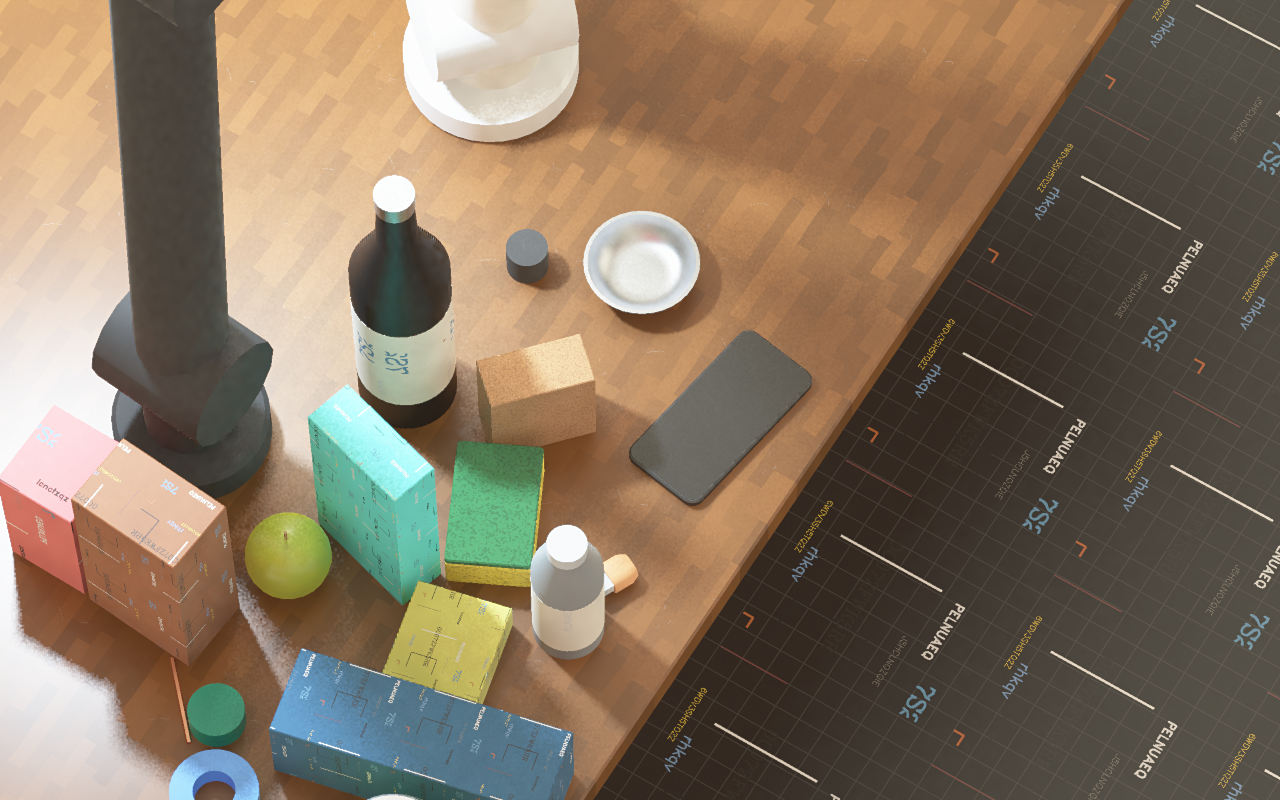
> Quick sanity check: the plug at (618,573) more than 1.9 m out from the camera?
yes
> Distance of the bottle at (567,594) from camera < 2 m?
no
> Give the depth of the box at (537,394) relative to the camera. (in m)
4.35
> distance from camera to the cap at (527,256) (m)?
4.47
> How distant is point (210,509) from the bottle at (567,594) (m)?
0.27
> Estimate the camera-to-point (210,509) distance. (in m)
4.21
